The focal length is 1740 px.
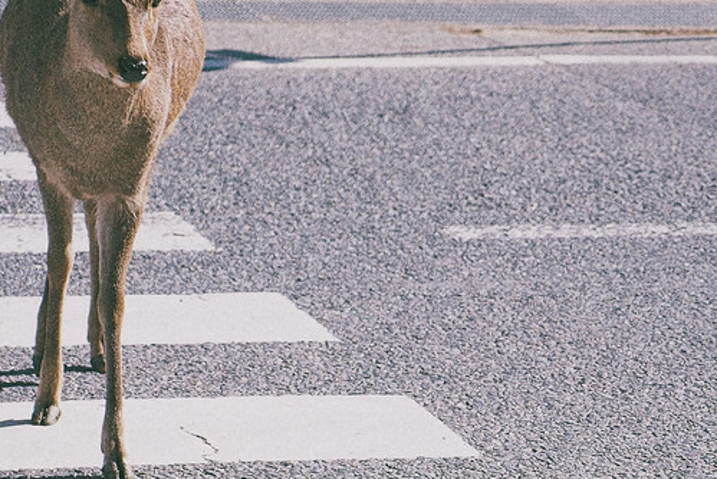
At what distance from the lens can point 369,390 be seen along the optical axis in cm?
506

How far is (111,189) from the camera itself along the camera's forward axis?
4352 mm

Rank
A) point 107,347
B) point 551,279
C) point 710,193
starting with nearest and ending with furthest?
point 107,347
point 551,279
point 710,193

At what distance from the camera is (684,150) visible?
307 inches

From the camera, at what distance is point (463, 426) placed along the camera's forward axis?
15.8 feet

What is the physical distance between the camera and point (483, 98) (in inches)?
335

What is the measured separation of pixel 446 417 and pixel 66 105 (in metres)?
1.42

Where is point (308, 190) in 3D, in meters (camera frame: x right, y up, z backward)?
(-0.20, 0.20, -6.96)

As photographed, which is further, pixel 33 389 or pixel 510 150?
pixel 510 150

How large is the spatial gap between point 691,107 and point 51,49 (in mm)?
4826

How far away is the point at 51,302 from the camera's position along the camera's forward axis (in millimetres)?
4664

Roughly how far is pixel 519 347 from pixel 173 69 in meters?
1.51

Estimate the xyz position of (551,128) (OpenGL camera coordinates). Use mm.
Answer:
(877, 505, -8041)

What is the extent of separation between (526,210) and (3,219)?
2.02 m

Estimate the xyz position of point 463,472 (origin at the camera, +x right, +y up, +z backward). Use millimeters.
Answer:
(273, -606, -4528)

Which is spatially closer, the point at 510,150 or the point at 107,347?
the point at 107,347

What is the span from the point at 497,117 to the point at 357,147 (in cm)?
90

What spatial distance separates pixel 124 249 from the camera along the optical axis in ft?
14.4

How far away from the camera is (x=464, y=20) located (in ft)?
33.9

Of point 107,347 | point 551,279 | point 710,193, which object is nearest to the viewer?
point 107,347

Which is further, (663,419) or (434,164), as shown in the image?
(434,164)

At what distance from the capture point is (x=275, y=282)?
19.5 feet

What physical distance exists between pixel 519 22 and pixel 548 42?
1.83ft
